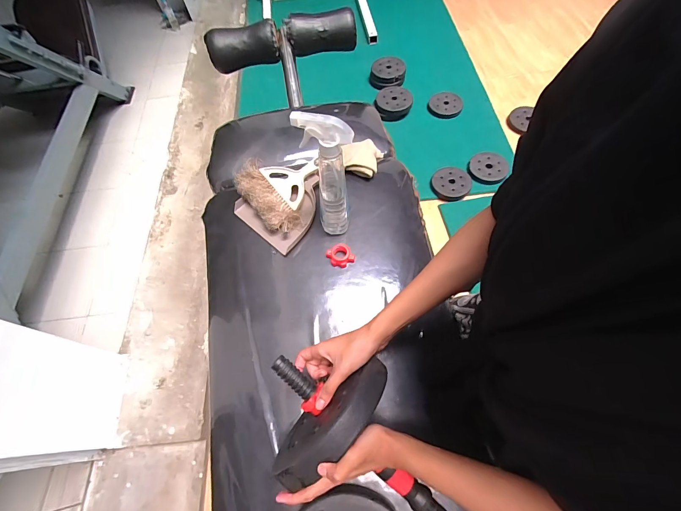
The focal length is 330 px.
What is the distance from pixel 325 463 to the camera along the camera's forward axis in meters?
0.34

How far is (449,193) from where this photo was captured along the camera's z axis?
1410 mm

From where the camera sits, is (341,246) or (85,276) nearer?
(341,246)

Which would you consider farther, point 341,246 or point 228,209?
point 228,209

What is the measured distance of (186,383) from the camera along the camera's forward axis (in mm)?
1089

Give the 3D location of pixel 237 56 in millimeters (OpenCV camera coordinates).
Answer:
(-344, -668, 1107)

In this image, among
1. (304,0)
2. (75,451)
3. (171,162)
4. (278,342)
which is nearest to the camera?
(278,342)

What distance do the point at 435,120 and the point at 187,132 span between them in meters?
1.24

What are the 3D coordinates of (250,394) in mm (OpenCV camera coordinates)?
(-145, 225, 535)

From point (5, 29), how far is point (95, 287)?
1.15 m

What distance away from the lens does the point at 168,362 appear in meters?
1.12

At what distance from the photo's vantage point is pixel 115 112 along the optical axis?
2095mm

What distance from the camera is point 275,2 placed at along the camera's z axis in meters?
2.21

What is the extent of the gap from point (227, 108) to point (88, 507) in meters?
1.69

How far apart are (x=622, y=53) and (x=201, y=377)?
121.8 centimetres

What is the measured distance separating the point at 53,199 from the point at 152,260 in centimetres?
102.0

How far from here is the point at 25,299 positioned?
156.7cm

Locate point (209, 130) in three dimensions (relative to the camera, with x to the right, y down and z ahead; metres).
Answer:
(-0.666, -0.636, 1.683)

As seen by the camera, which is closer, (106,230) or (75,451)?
(75,451)

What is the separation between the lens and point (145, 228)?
1.67m

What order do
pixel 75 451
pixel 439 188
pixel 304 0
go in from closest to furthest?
pixel 75 451, pixel 439 188, pixel 304 0

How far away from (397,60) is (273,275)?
5.208 feet

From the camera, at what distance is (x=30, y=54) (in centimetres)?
152.2
